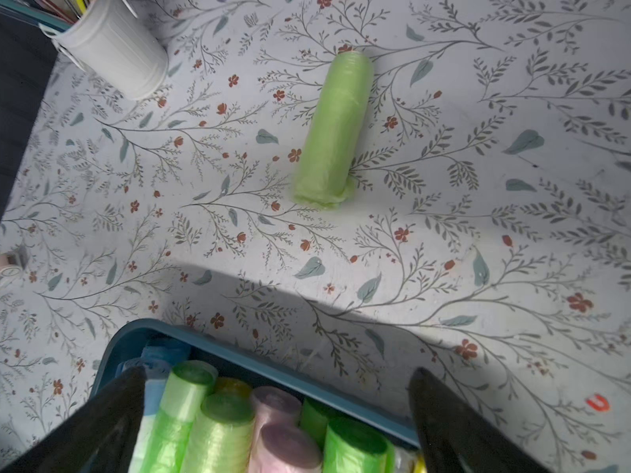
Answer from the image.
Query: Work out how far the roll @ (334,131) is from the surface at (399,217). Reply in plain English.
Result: A string stretched from the roll @ (334,131) to the surface at (399,217) would measure 4.0in.
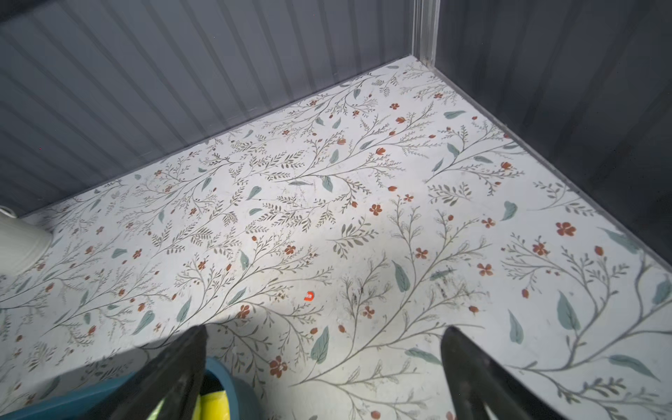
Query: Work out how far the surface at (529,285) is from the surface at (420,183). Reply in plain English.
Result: A string stretched from the surface at (529,285) to the surface at (420,183) would measure 6.1in.
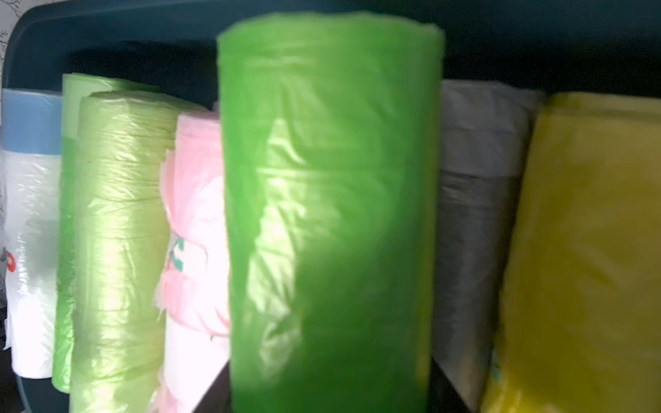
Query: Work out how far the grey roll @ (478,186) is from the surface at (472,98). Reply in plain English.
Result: A string stretched from the grey roll @ (478,186) to the surface at (472,98) would measure 1.0in.
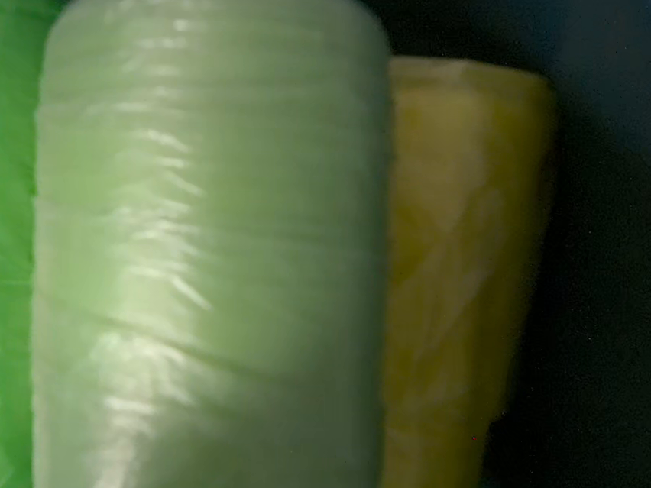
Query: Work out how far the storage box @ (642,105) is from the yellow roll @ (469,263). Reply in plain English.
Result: A string stretched from the storage box @ (642,105) to the yellow roll @ (469,263) would measure 1.2in.
